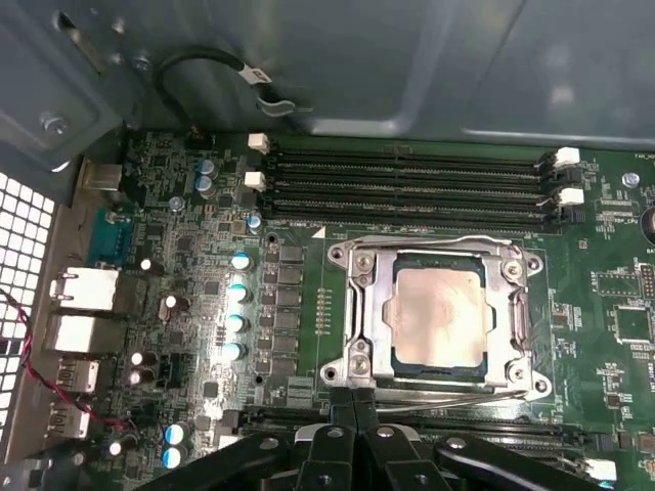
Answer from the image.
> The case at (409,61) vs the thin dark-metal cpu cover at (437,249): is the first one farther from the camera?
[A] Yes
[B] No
B
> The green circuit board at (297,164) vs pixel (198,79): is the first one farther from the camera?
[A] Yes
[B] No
A
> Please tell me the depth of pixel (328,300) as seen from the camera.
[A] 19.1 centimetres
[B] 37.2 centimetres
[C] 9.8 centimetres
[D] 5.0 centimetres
A
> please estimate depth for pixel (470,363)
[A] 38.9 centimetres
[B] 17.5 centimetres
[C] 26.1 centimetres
B
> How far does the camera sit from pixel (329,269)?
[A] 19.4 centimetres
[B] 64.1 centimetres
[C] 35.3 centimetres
A
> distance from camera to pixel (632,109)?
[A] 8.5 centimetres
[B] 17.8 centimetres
B
